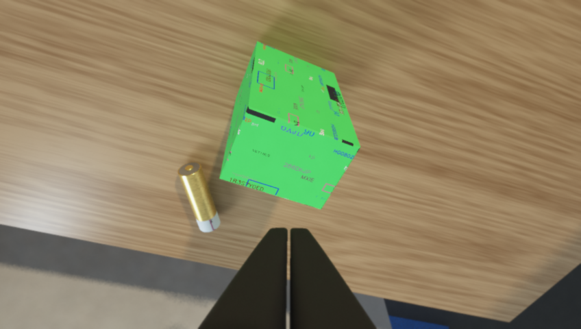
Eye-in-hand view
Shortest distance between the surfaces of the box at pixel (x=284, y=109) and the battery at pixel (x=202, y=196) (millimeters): 71
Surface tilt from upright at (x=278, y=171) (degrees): 90
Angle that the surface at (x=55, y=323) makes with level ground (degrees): 90
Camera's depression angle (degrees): 55
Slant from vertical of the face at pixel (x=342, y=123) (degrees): 0
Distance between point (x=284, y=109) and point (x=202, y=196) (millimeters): 165
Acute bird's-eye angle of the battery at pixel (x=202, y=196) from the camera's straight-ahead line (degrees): 5
